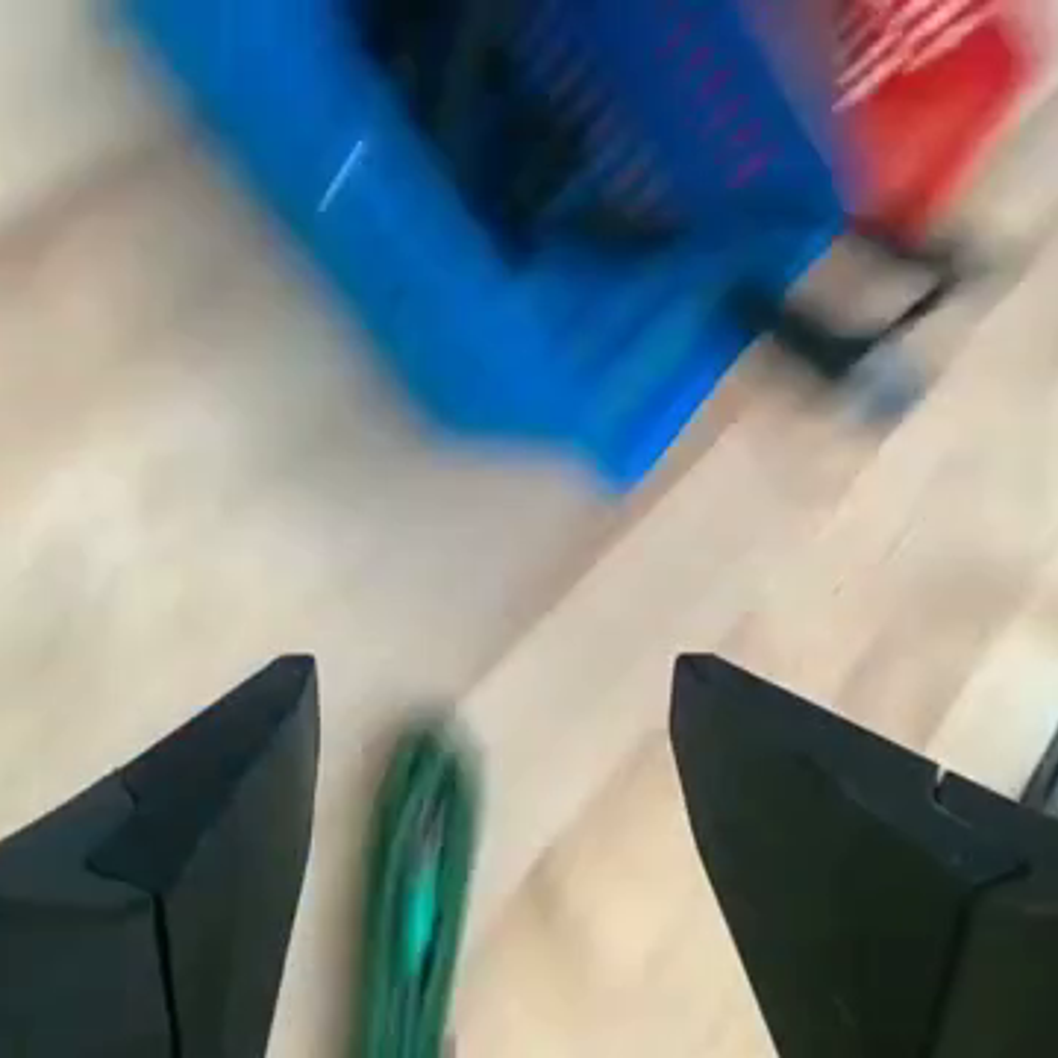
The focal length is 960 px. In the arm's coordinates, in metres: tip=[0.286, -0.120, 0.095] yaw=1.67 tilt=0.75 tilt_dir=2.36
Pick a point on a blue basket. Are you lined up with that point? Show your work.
Blue basket: pixel (548, 365)
Going straight down, the gripper lands at: (169, 674)
Offset right in the image: about 0.047 m
Offset up in the image: about 0.058 m
Image right, in the arm's axes = (cos(yaw), sin(yaw)) = (cos(1.67), sin(1.67)) = (-0.099, 0.995)
Image up, in the arm's axes = (-sin(yaw), cos(yaw)) = (-0.995, -0.099)
Move = offset right * image right + offset up * image up = 0.047 * (-0.099, 0.995) + 0.058 * (-0.995, -0.099) = (-0.062, 0.041) m
Goal = tip + move = (0.286, -0.120) + (-0.062, 0.041) = (0.224, -0.079) m
Distance to move = sqrt((-0.062)^2 + 0.041^2) = 0.074 m
Lined up (within 0.02 m)? 0.074 >= 0.02, so no
